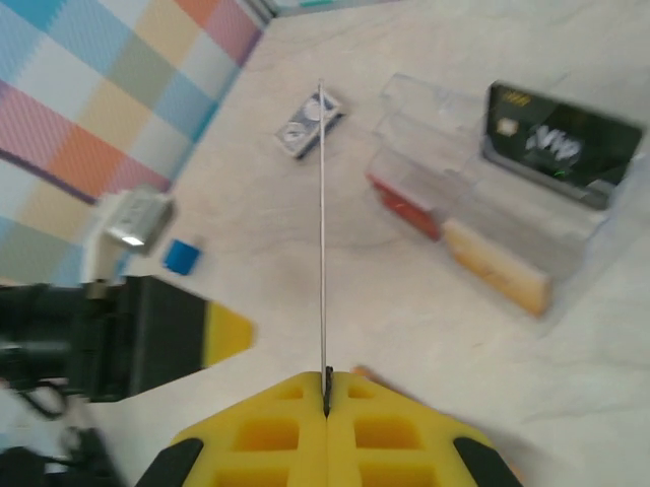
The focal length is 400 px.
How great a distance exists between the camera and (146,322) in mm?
200

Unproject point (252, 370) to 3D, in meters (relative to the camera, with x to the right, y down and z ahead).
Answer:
(-0.073, 0.137, 0.432)

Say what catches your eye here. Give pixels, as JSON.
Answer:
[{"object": "thin card", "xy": [323, 233]}]

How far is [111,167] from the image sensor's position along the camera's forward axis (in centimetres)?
67.4

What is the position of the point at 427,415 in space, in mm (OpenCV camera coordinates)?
(19, 30, 70)

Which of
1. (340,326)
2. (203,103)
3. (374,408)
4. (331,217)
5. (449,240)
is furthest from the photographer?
(203,103)

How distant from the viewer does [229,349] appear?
21.9 centimetres

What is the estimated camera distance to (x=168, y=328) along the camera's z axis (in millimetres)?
203

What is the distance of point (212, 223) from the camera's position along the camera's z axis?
0.582m

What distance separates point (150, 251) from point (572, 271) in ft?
0.931

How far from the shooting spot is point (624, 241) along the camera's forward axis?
282mm

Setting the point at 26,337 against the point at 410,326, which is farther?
the point at 410,326

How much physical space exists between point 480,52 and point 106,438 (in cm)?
66.3

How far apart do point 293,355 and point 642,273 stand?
299mm

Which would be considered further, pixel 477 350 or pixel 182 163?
pixel 182 163

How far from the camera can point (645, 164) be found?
29.3 centimetres

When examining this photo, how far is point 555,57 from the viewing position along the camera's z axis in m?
0.371

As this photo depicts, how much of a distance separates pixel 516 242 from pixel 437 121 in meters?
0.120
